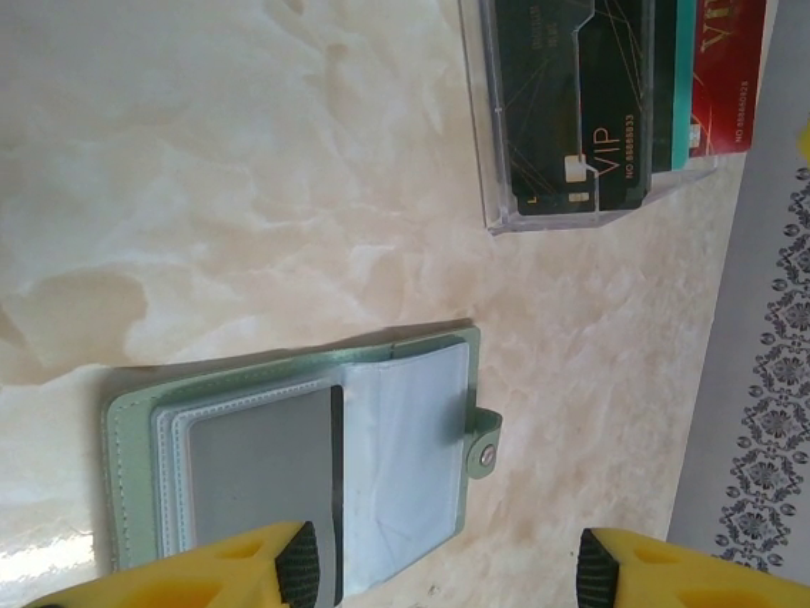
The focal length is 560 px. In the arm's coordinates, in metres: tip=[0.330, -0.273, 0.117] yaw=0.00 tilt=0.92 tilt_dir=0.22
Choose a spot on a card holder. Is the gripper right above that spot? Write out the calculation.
Card holder: pixel (140, 428)
Spot straight below the gripper: (180, 419)
Error right in the picture ≈ -0.008 m
Error up in the picture ≈ -0.002 m
Picture right, in the arm's axes = (cos(yaw), sin(yaw)) = (cos(0.00), sin(0.00)) = (1.000, 0.000)
Picture up, in the arm's axes = (-sin(yaw), cos(yaw)) = (0.000, 1.000)
Move = error right * picture right + error up * picture up = -0.008 * (1.000, 0.000) + (-0.002) * (0.000, 1.000) = (-0.008, -0.002) m
Goal = tip + move = (0.330, -0.273) + (-0.008, -0.002) = (0.322, -0.275) m
Distance to move = sqrt((-0.008)^2 + (-0.002)^2) = 0.008 m
Lined up (within 0.02 m)? 0.008 < 0.02, so yes
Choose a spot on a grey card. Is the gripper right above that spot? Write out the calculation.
Grey card: pixel (260, 471)
Spot straight below the gripper: (180, 419)
Error right in the picture ≈ 0.021 m
Error up in the picture ≈ -0.024 m
Picture right, in the arm's axes = (cos(yaw), sin(yaw)) = (cos(0.00), sin(0.00)) = (1.000, 0.000)
Picture up, in the arm's axes = (-sin(yaw), cos(yaw)) = (0.000, 1.000)
Move = error right * picture right + error up * picture up = 0.021 * (1.000, 0.000) + (-0.024) * (0.000, 1.000) = (0.021, -0.024) m
Goal = tip + move = (0.330, -0.273) + (0.021, -0.024) = (0.351, -0.297) m
Distance to move = sqrt(0.021^2 + (-0.024)^2) = 0.032 m
Lined up (within 0.02 m)? 0.032 >= 0.02, so no
